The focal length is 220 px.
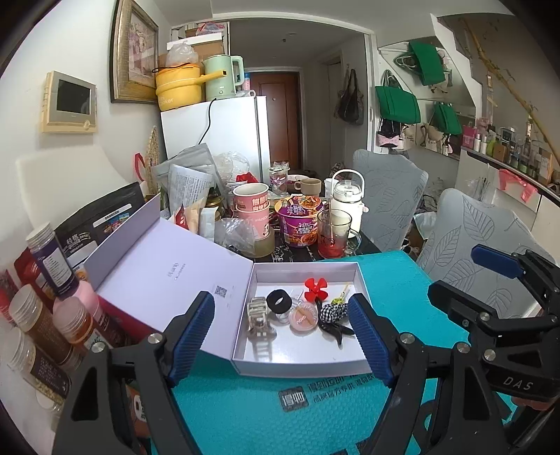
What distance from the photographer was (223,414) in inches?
9.04

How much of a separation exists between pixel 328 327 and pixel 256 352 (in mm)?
131

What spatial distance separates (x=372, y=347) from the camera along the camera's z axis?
83mm

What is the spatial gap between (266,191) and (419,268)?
0.428 m

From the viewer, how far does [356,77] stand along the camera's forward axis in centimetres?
164.8

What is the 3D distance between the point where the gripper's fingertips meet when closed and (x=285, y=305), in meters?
0.253

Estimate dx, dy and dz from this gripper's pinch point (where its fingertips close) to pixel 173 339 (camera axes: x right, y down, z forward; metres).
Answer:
(-0.046, 0.010, -0.053)

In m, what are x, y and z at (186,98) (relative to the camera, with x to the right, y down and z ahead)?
(-0.419, -0.628, 0.758)

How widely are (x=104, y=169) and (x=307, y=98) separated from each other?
11.970 feet

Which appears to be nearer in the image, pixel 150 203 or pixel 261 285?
pixel 150 203

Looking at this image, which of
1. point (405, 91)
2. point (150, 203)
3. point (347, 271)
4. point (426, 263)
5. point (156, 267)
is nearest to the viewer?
point (156, 267)

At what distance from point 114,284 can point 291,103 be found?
4.055 m

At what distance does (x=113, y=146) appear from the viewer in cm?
50.3

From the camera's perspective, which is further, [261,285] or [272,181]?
[272,181]

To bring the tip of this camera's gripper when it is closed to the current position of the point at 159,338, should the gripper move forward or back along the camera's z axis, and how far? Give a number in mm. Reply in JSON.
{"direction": "back", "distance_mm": 55}

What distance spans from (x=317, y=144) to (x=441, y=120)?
2.125 m

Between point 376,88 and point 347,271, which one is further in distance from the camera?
point 376,88

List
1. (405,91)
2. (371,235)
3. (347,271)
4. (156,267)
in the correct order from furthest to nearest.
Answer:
1. (405,91)
2. (371,235)
3. (347,271)
4. (156,267)

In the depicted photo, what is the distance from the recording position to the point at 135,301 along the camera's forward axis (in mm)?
247

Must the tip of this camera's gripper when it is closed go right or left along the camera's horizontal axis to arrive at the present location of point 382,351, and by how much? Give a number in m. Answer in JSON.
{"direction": "right", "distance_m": 0.044}

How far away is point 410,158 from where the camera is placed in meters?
1.856

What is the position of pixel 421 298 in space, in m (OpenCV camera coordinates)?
(0.314, 0.136, 0.384)

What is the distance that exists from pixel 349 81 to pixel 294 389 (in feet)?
8.240

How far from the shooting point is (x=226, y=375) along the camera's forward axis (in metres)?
0.290

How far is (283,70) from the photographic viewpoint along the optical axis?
2.924 m

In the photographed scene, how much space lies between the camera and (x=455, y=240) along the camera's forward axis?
45.0 centimetres

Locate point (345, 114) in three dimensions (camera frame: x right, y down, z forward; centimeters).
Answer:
(69.4, -126.2, 189.1)
